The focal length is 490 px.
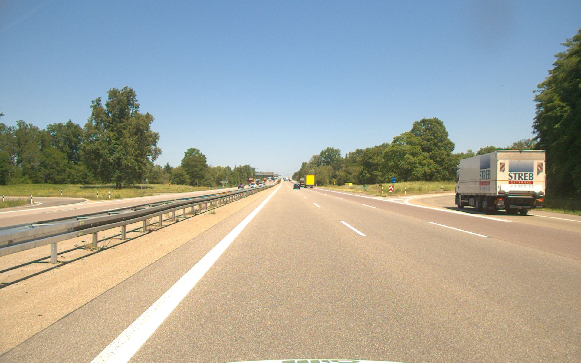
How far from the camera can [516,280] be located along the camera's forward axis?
26.7ft

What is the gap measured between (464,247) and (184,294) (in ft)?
26.1

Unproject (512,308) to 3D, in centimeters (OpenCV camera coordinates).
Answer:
(275, 157, 619)

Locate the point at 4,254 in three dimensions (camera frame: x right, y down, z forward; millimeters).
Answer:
(-3981, 987, 6696)

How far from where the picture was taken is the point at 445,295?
6.82 meters

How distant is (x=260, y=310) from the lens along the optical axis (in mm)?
5972

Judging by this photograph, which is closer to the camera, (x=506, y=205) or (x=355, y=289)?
(x=355, y=289)

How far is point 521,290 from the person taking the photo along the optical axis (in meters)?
7.38

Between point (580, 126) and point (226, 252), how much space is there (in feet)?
123

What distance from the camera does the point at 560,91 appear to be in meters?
44.9

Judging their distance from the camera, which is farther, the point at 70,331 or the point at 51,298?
the point at 51,298

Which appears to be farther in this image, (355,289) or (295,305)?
(355,289)

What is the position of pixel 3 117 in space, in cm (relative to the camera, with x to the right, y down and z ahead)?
(-3797, -756, 6361)

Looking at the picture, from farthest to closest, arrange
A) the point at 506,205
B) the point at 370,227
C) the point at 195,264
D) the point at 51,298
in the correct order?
the point at 506,205 > the point at 370,227 > the point at 195,264 > the point at 51,298

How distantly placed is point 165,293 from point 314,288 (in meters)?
2.12

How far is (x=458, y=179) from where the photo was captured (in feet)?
115

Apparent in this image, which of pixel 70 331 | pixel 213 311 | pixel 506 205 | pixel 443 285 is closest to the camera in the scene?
pixel 70 331

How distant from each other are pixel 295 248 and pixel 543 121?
36.5 metres

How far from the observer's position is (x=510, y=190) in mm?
25742

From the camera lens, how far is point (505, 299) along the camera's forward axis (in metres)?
6.62

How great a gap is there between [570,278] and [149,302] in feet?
22.6

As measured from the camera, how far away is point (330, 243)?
1275cm

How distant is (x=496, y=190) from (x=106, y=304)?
25032 millimetres
